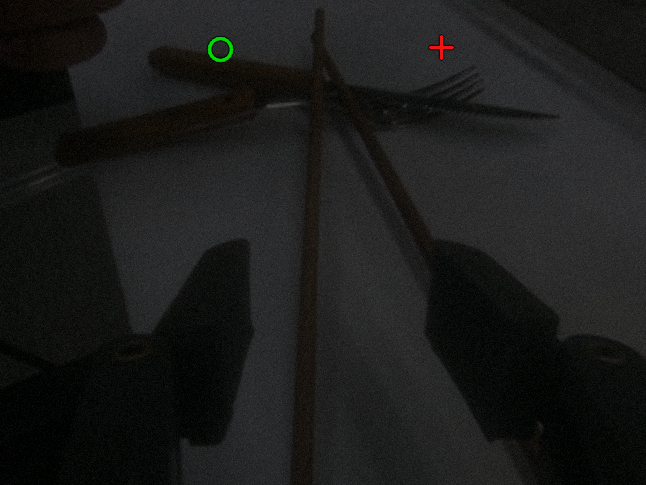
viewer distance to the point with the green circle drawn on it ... 250 millimetres.
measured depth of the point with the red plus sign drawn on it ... 241 millimetres.
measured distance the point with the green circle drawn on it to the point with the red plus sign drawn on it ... 123 millimetres.
